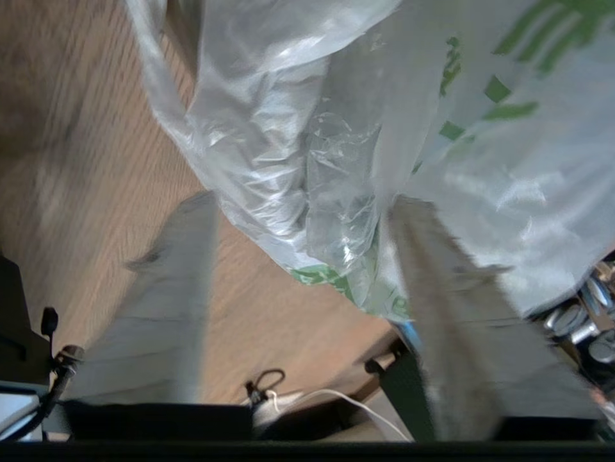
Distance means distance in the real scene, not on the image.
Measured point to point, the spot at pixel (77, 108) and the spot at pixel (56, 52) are 6 centimeters apart.
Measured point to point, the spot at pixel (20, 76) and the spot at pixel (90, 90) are 6 centimeters apart.
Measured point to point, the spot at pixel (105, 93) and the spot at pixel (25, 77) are 7 centimeters apart.
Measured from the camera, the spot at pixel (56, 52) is 34 centimeters away.
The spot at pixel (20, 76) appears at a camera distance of 34 centimeters.
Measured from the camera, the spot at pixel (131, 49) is 37 centimeters away.
